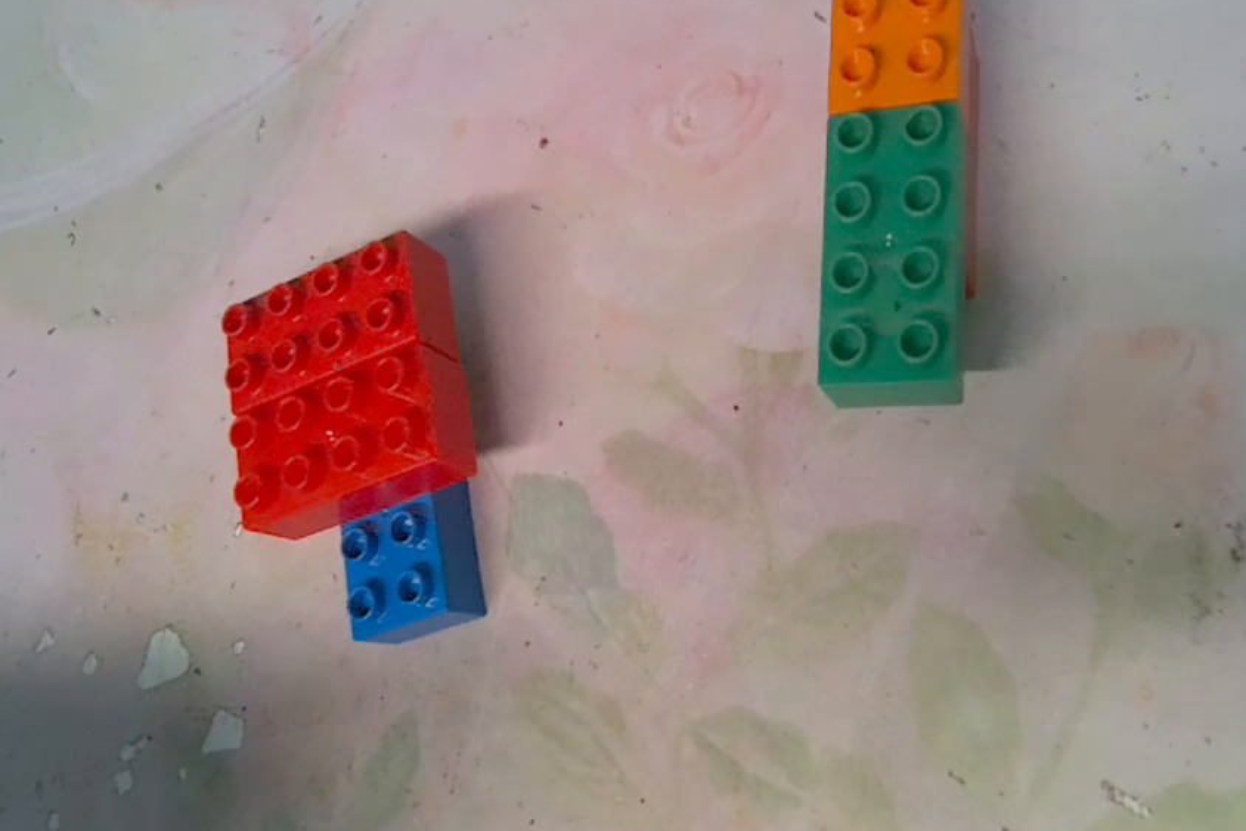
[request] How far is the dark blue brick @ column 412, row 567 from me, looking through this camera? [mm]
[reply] roughly 277 mm
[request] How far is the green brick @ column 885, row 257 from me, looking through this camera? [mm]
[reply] roughly 232 mm
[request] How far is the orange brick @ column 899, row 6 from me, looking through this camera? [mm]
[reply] roughly 241 mm
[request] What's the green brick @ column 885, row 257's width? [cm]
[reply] roughly 3.2 cm
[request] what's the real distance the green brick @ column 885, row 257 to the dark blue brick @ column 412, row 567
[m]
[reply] roughly 0.152 m
